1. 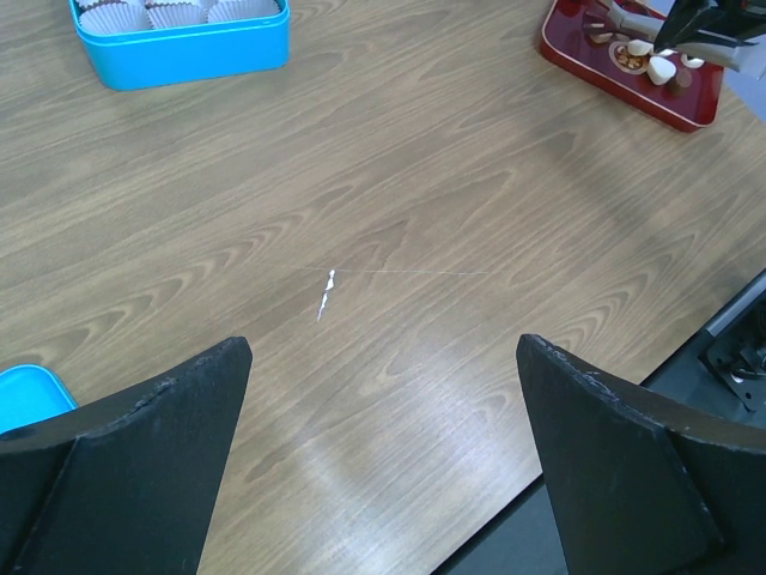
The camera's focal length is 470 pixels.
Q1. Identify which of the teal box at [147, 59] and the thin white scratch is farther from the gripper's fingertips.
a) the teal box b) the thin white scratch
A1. a

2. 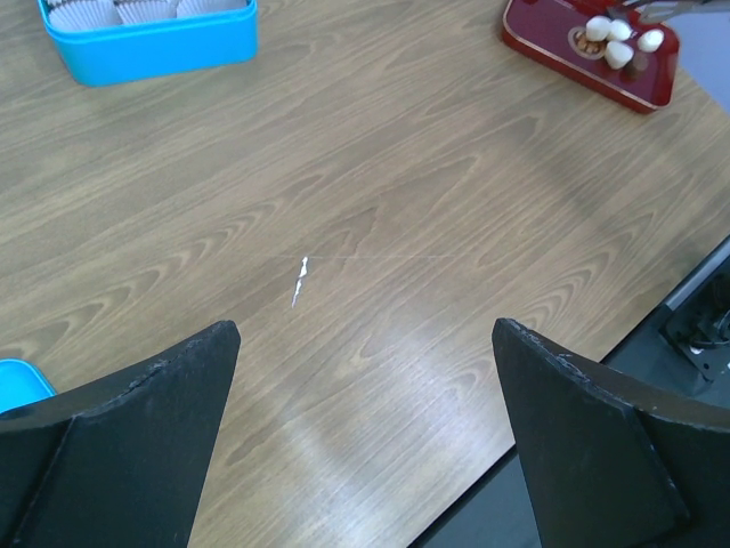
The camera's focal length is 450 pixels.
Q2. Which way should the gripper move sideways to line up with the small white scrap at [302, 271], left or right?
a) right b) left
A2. b

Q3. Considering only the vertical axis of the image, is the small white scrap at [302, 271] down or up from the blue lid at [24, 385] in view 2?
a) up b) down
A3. a

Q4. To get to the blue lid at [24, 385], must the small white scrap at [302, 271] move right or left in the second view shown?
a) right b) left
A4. b

